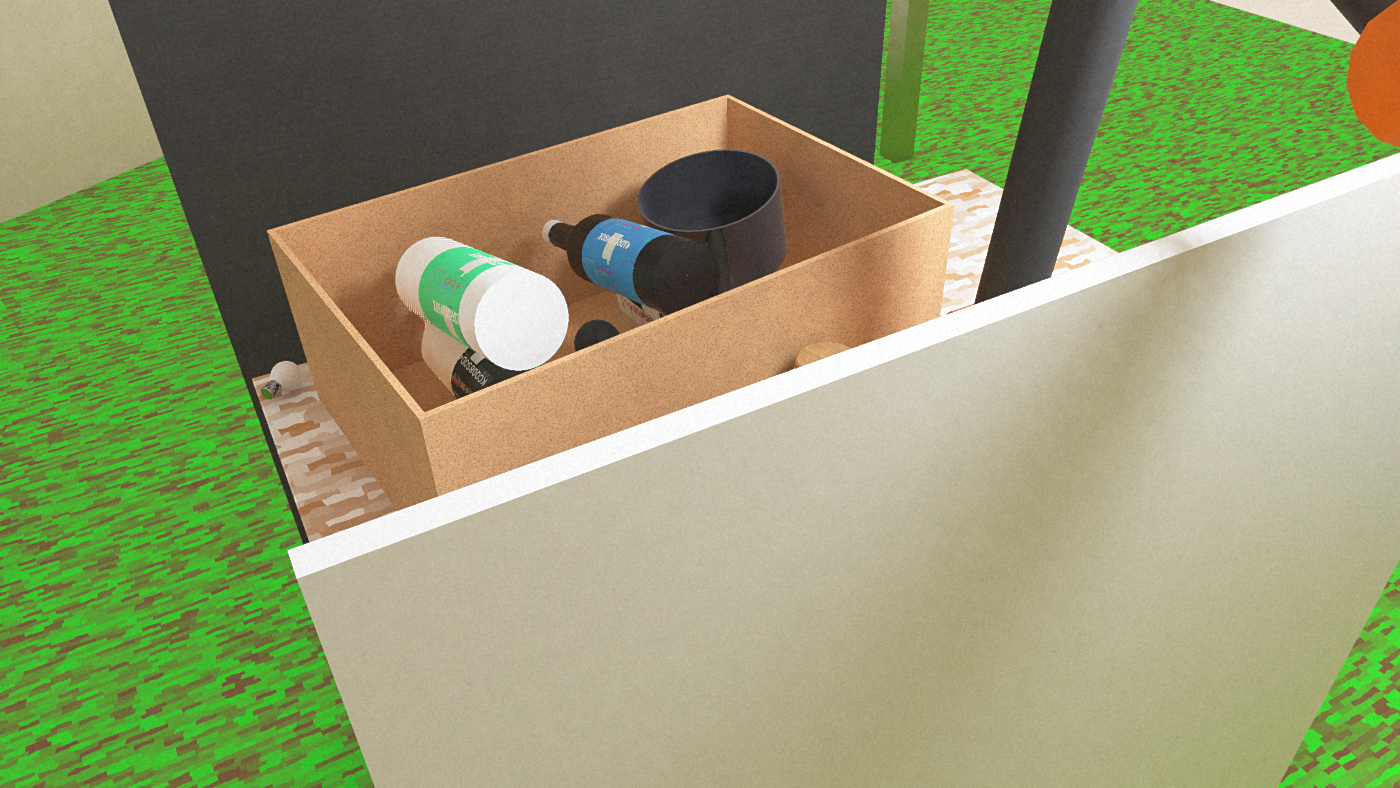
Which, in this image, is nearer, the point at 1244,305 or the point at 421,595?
the point at 421,595

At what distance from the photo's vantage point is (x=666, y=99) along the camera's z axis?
5.328ft

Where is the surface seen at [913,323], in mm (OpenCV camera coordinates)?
(236, -78, 1156)

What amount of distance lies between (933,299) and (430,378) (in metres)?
0.593

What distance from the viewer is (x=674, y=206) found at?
1.311m

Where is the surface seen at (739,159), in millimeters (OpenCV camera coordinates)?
(48, -287, 1278)

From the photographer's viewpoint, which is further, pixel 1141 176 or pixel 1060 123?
pixel 1141 176

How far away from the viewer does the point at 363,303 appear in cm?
119.1

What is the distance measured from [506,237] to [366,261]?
0.172m

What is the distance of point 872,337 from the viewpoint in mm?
1124

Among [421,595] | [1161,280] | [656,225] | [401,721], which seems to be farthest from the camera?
[656,225]

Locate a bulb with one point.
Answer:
(282,379)

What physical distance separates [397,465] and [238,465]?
1.782 meters

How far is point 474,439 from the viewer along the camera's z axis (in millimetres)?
869

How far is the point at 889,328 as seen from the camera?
1.134 metres

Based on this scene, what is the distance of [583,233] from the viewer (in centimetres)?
111.0

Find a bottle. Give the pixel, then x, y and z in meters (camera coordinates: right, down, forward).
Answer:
[638,261], at (-0.059, -0.128, 1.009)

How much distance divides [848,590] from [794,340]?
409mm

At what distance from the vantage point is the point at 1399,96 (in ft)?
1.880
